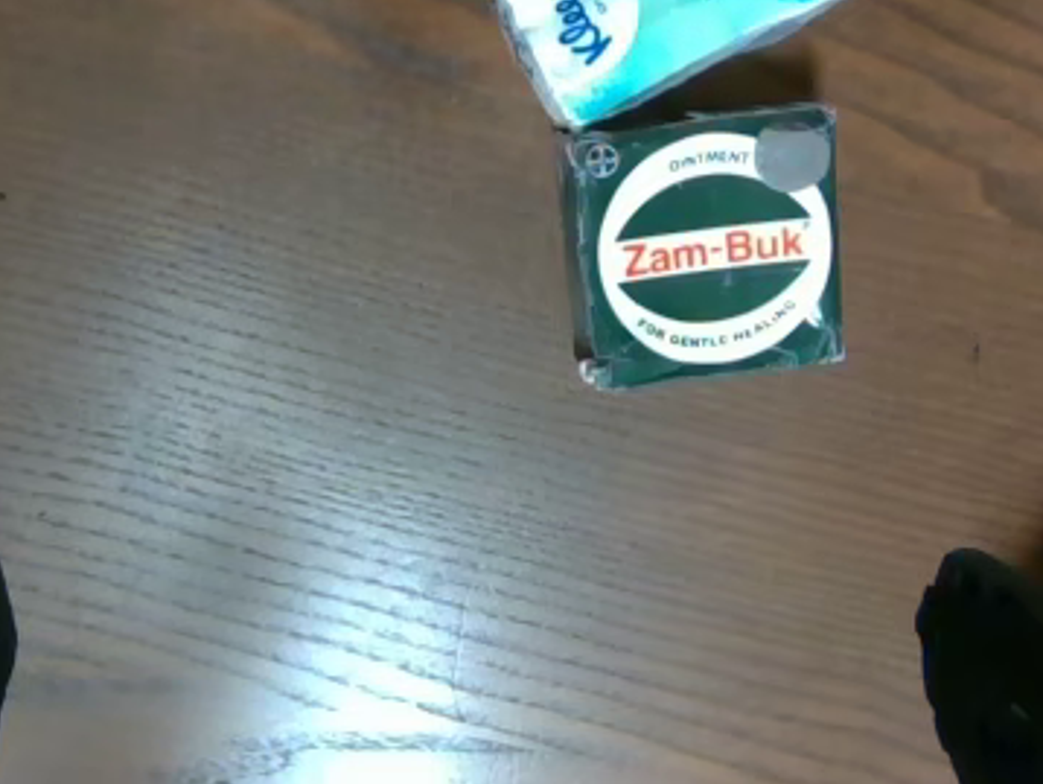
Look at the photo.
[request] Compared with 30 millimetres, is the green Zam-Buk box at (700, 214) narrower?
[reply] Nope.
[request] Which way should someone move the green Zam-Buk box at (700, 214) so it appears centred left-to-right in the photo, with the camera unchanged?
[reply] Left.
